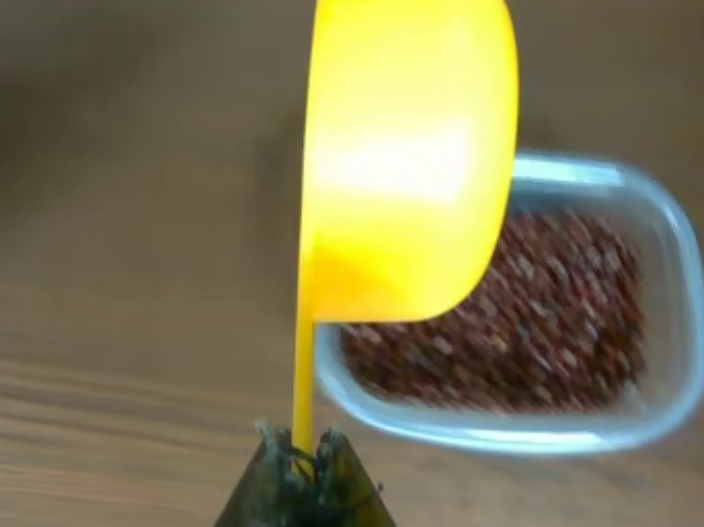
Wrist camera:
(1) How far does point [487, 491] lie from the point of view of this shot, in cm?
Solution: 32.6 centimeters
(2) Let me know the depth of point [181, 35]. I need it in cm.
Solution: 37.7 centimeters
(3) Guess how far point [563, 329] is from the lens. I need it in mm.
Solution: 307 millimeters
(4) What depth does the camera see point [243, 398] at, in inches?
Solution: 13.0 inches
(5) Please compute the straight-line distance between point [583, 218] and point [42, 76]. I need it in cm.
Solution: 30.2 centimeters
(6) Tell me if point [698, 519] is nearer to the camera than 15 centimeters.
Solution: no
